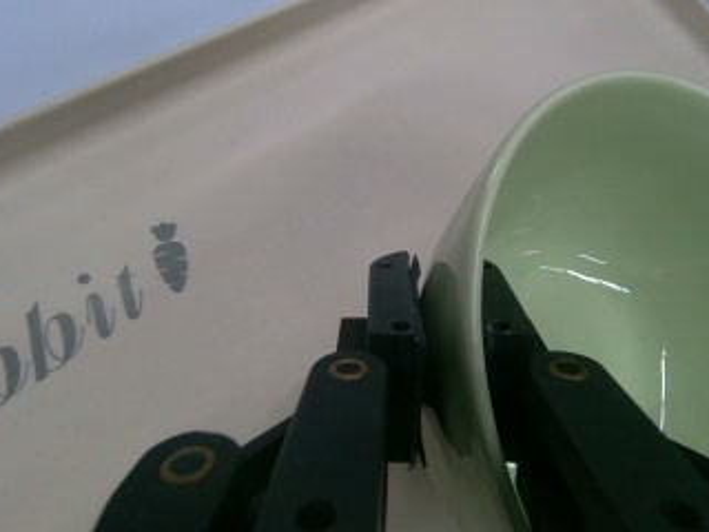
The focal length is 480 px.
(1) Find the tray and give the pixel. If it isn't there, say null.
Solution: (244, 142)
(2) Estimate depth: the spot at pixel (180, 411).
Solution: 12.2 cm
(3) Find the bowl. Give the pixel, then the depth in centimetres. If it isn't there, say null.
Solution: (663, 242), 12.2 cm
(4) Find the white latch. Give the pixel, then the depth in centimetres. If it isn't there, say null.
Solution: null
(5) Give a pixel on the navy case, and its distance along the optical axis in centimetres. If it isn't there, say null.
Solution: null
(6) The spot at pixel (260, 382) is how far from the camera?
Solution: 12.9 cm
